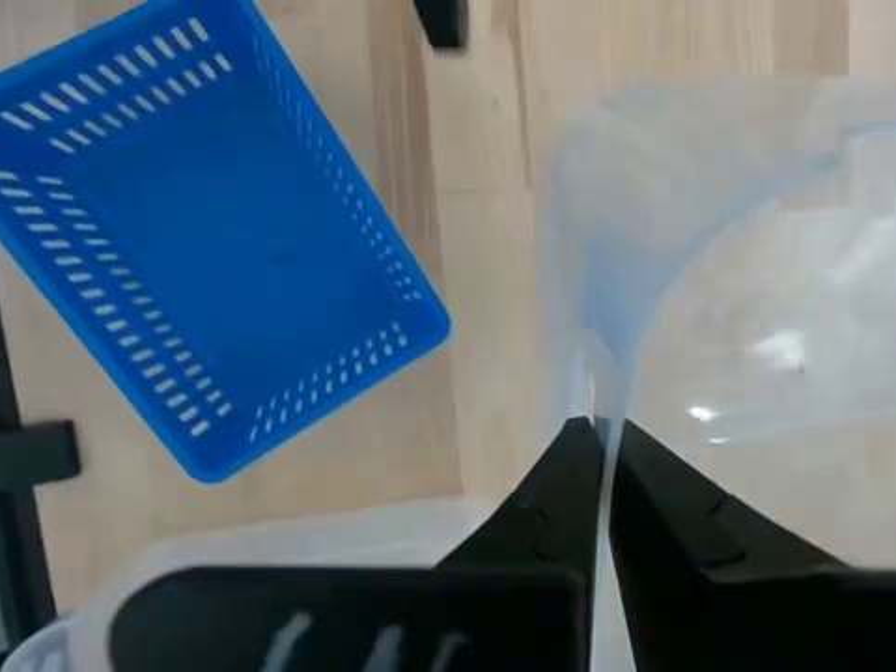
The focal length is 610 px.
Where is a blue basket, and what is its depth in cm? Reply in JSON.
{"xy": [148, 161], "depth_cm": 26.0}
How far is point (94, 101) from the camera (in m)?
0.230
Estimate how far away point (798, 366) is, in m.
0.349
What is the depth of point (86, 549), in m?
0.272
